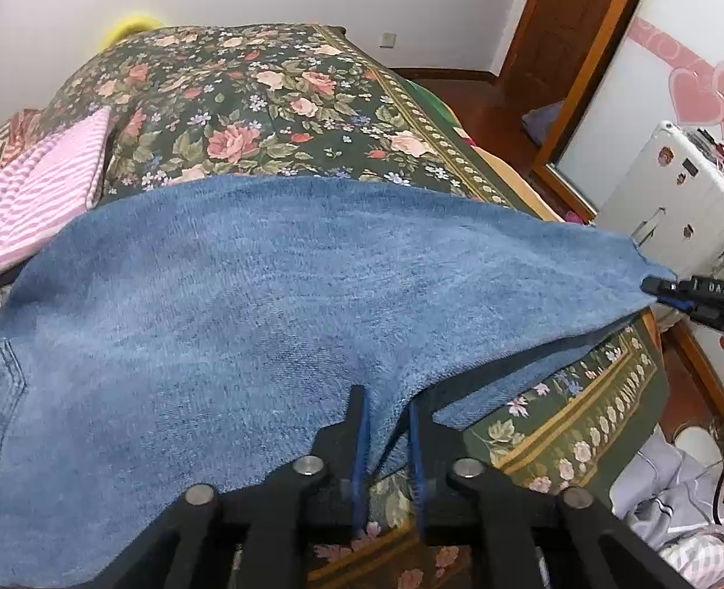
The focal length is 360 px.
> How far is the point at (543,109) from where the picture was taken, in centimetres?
It's about 147.2cm away.
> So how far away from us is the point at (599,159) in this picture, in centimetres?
105.5cm from the camera.
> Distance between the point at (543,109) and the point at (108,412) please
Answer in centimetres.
Close to 196.4cm.
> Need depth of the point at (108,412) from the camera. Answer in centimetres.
12.5cm or so.
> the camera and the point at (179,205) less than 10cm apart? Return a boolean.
false
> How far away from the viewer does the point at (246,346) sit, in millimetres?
About 145mm from the camera.
